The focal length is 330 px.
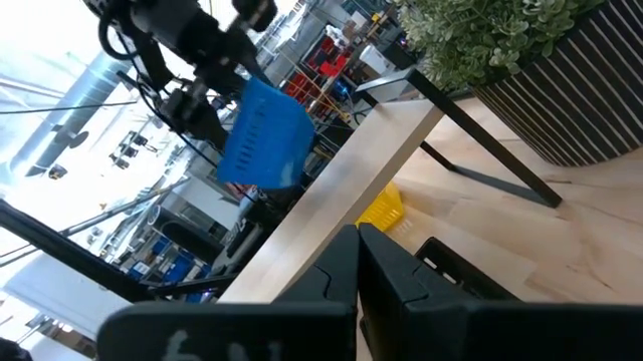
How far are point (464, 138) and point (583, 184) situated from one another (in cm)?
22.3

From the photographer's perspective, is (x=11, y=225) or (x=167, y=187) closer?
(x=11, y=225)

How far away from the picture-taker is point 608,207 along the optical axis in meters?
0.249

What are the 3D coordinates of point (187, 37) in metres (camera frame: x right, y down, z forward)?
(-0.150, -0.162, 0.357)

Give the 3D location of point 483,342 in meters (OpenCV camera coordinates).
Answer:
(0.017, 0.017, 0.033)

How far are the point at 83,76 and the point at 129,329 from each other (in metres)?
3.380

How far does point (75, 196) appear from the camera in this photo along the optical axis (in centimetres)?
299.0

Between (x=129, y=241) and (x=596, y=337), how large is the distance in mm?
3720

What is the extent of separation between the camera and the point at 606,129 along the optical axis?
0.259m

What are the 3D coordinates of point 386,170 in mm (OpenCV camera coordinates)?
(51, -10, 261)

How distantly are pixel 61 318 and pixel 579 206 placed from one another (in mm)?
3979

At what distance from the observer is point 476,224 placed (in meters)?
0.356

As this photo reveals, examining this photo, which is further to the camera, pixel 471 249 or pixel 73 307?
pixel 73 307

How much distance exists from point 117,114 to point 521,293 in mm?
3553

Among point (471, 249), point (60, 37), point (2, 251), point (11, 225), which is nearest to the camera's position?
point (471, 249)

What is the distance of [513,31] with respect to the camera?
0.761 ft

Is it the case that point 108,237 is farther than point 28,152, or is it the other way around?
point 108,237

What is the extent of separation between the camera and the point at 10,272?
2.892 m

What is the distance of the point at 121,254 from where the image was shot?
3135 mm

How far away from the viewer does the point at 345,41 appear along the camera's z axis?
10.618 ft

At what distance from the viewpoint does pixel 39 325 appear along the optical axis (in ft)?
9.548

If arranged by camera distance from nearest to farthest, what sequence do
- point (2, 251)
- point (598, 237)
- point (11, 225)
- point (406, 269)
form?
point (406, 269) < point (598, 237) < point (11, 225) < point (2, 251)

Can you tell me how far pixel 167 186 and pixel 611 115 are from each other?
350.2 cm
